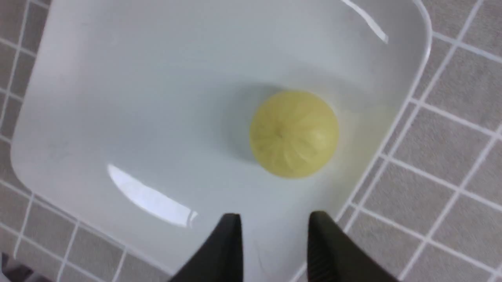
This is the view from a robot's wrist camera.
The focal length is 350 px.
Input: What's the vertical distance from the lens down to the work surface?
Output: 24 cm.
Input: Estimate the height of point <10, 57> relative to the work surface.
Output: 0 cm.
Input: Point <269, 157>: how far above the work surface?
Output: 4 cm.
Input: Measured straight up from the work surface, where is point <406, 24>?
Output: 2 cm.
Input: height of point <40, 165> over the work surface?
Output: 2 cm.
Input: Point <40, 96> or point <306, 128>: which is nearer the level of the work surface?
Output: Point <40, 96>.
